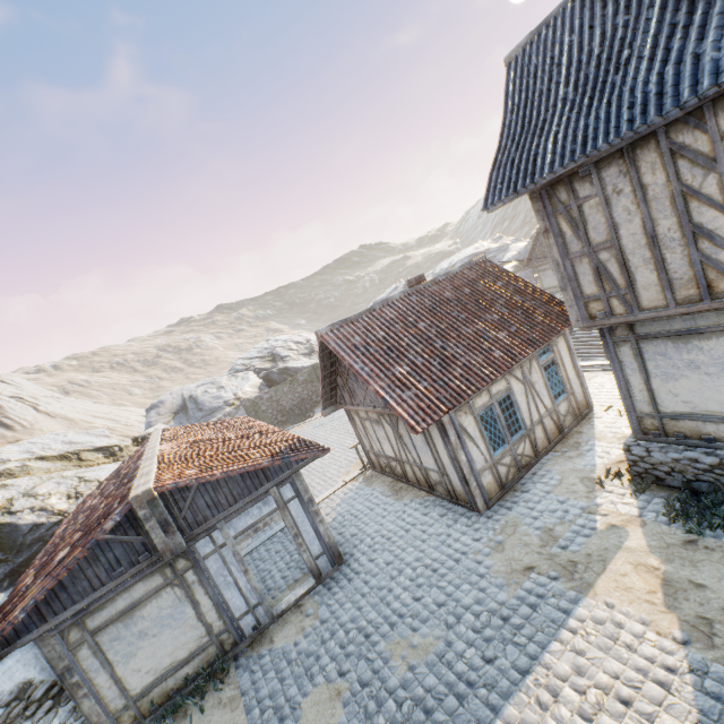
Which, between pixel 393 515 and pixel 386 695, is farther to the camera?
pixel 393 515

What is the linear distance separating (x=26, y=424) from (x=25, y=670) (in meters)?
44.1

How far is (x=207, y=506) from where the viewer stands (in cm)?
841

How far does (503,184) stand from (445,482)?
25.1ft

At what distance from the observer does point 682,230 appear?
559cm

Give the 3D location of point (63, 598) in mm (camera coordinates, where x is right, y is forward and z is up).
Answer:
(-5886, 7148, -4680)

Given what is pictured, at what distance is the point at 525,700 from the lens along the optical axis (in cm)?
537

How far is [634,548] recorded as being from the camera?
6902 mm

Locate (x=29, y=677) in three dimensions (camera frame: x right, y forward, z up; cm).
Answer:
(-616, 671, -584)

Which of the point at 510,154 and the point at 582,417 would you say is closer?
the point at 510,154

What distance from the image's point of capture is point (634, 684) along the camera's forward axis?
16.5 feet

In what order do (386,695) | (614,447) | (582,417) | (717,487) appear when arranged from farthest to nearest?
(582,417), (614,447), (717,487), (386,695)

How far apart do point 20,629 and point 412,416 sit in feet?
28.7

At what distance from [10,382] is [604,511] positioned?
312ft

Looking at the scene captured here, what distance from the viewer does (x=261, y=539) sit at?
13.0 meters

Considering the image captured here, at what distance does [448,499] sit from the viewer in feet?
34.6

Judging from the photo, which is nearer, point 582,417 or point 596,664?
point 596,664

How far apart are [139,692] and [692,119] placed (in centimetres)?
1411

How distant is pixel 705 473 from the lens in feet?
23.5

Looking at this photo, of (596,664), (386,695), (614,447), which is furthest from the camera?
(614,447)

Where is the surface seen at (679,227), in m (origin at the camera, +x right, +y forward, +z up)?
(4.92, 5.61, 2.08)

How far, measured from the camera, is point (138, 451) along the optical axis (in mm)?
15719

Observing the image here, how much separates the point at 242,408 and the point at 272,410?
224 centimetres
